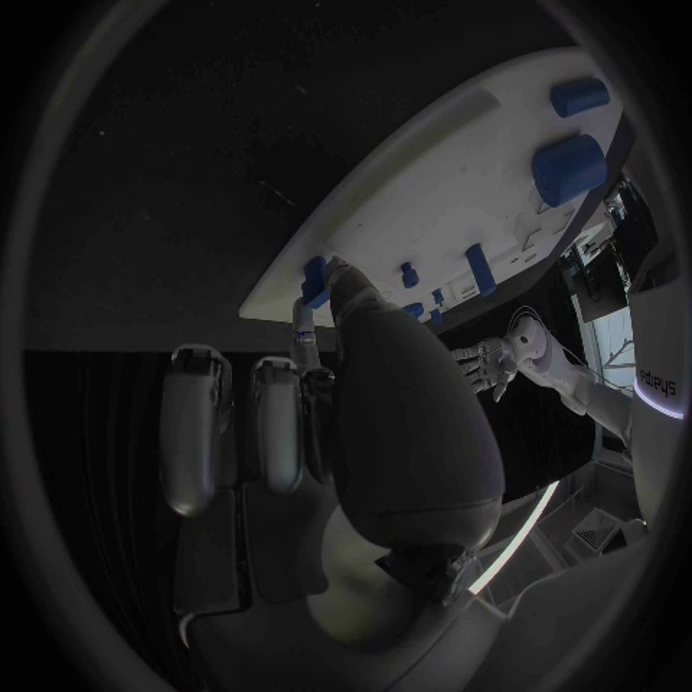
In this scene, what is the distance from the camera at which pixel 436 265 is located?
0.163 metres

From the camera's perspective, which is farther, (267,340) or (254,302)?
(267,340)

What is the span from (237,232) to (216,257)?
2.4 centimetres

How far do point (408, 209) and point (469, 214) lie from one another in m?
0.053

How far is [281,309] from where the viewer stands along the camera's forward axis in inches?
7.32

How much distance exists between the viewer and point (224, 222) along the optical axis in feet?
0.293

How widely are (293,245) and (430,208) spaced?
0.287ft

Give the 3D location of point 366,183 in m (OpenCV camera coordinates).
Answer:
(0.013, -0.067, 0.087)

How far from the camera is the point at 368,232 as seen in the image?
107 mm

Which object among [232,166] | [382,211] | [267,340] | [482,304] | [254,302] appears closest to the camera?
[232,166]

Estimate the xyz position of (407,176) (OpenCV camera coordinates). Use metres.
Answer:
(0.032, -0.066, 0.078)

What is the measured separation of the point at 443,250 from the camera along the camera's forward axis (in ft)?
0.465

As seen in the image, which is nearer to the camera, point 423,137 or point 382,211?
point 423,137

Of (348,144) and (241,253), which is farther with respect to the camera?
(241,253)

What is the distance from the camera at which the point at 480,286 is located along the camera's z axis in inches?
5.70

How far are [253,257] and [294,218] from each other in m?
0.039

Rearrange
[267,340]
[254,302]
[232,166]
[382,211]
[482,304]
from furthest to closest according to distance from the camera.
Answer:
[482,304] > [267,340] > [254,302] > [382,211] > [232,166]

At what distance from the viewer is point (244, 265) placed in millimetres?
126

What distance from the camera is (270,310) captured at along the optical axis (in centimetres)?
18.0

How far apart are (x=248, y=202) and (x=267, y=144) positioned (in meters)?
0.029

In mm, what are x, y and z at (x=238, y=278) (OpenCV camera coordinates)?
(-81, -41, 135)

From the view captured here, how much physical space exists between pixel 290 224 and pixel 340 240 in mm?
33

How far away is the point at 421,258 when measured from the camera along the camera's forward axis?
14.6 centimetres
